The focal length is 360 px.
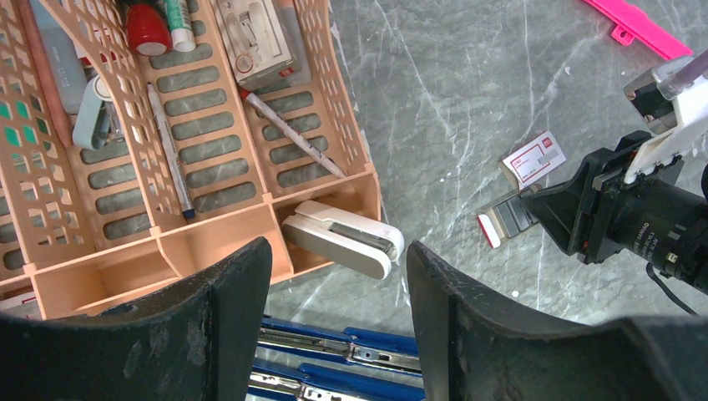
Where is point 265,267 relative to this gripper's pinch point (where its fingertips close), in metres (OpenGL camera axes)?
(-0.027, -0.007, 0.013)

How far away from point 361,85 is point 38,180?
291 mm

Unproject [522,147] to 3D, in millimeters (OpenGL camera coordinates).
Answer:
(189, 62, -400)

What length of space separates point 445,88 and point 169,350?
1.257 ft

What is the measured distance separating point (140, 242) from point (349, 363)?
0.21 metres

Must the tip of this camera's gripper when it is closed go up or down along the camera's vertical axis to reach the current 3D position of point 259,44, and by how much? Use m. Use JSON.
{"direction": "up", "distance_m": 0.155}

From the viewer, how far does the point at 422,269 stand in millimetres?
117

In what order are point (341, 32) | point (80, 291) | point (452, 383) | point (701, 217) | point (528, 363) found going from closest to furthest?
point (528, 363), point (452, 383), point (701, 217), point (80, 291), point (341, 32)

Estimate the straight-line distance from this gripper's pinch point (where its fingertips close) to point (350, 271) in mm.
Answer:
214

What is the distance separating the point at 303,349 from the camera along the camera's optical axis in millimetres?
322

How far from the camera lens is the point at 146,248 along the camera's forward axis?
0.31m

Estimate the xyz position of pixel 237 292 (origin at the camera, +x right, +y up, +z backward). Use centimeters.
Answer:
(-3.3, -2.6, -10.4)

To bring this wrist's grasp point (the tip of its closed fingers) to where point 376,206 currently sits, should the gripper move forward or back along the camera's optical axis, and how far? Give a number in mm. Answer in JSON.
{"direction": "forward", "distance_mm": 151}

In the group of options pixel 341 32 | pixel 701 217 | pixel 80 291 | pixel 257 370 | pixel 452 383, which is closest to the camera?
pixel 452 383

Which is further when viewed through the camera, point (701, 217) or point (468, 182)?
point (468, 182)

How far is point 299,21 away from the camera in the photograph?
0.35 metres

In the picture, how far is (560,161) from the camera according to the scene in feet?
1.30

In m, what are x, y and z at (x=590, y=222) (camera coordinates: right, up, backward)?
(0.195, -0.016, -0.293)

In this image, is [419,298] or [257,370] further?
[257,370]

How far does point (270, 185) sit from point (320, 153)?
0.189 feet

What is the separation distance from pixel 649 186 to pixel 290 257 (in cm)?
28.0

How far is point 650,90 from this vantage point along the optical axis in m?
0.23

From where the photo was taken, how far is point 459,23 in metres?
0.40

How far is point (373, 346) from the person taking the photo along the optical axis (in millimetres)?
334

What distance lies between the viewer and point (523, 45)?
412 mm

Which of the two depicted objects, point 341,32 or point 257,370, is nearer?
point 257,370

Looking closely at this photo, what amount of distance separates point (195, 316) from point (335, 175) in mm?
280
